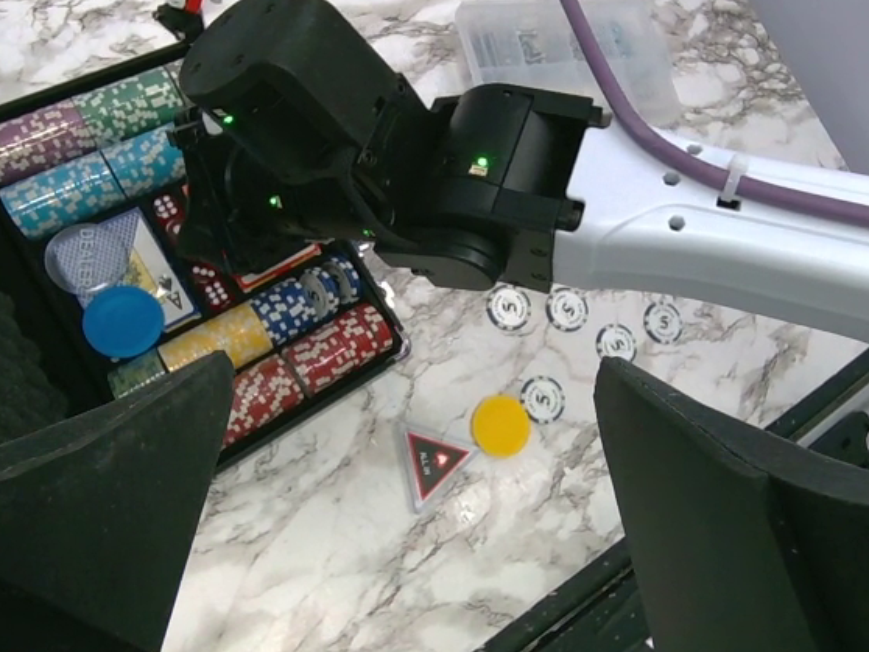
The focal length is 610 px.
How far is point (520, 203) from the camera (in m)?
0.236
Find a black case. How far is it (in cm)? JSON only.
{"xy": [49, 315], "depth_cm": 39.2}
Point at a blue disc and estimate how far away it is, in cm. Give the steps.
Location: (125, 318)
Endpoints: (123, 287), (123, 357)
Size in the image = 357 - 287 = 70 px
True size ≈ 4.8 cm
Distance = focal length × true size / size in the image = 610 × 4.8 / 70 = 41.8 cm
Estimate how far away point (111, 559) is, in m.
0.096
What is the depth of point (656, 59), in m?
0.599
